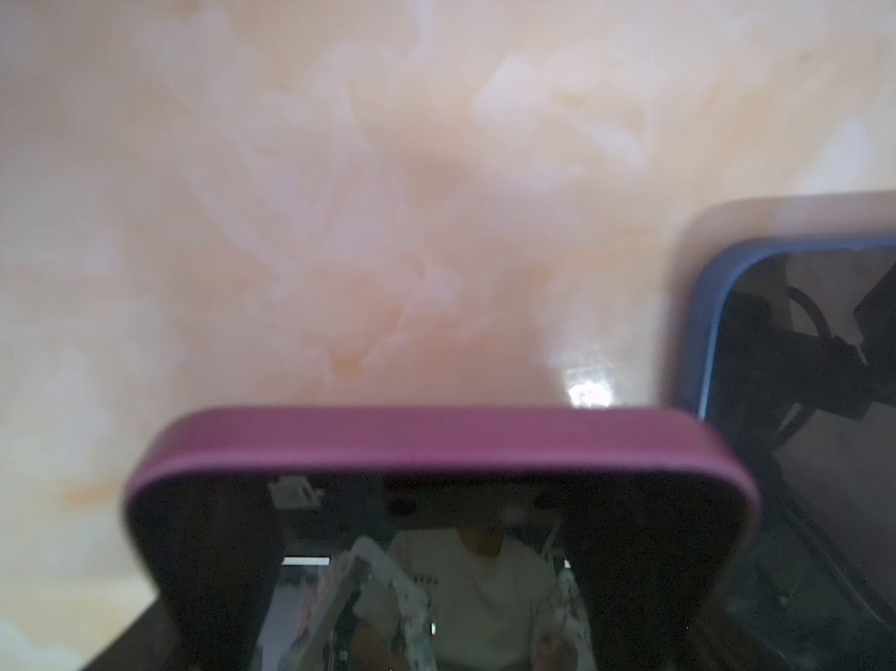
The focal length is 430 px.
sideways alignment to the blue-edged phone at (871, 370) (centimetres; positive means right) ... 8
lateral correction for the pink-edged phone at (344, 538) ... left
the blue-edged phone at (871, 370) up/down from approach axis (gripper frame) (centimetres; use signs: + is up) ... 4
